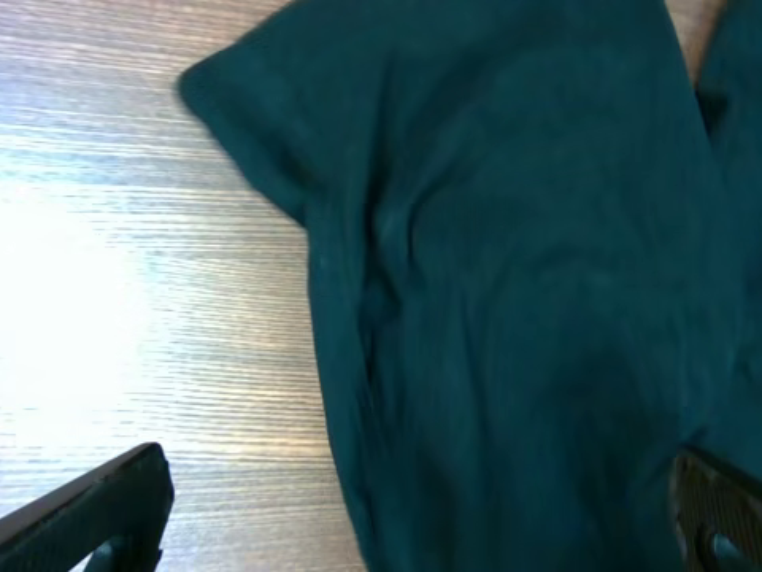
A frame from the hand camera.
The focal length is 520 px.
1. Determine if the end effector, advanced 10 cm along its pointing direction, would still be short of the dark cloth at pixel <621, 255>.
Yes.
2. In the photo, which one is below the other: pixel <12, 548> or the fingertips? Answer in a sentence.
Pixel <12, 548> appears below the fingertips in the photo.
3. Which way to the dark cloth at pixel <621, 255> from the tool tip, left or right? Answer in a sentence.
To center on the dark cloth at pixel <621, 255>, the arm must translate right.
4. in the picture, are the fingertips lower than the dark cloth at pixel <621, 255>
Yes.
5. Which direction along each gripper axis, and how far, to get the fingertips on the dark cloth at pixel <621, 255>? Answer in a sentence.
In the tool frame, the offset from the fingertips to the dark cloth at pixel <621, 255> is 11.7 cm to the right, 4.4 cm down and 21.1 cm forward.
